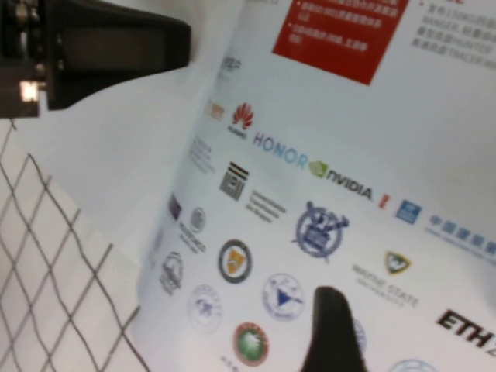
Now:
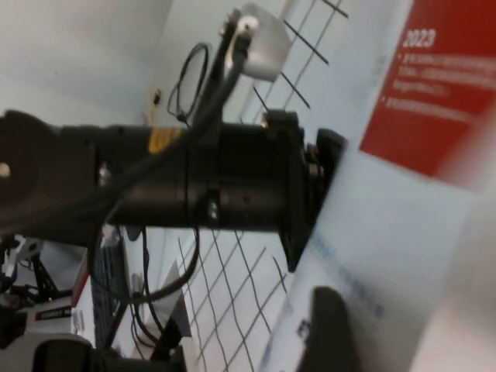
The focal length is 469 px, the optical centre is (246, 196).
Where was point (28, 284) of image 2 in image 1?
out of view
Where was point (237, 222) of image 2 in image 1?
moved
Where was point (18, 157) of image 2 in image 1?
out of view
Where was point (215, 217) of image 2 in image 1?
moved
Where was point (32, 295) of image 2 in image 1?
out of view
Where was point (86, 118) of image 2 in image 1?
out of view
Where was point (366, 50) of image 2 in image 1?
out of view
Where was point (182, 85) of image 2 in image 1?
out of view
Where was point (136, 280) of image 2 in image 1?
out of view
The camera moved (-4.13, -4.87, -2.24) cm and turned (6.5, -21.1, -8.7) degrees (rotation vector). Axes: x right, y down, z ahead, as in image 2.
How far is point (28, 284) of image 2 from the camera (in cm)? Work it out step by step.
Same point in image 1: out of view, so can't triangulate
Depth ≈ 250.4 cm
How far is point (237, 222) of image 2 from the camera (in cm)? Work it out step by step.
Same point in image 1: it moved, so can't triangulate
Depth ≈ 25.8 cm
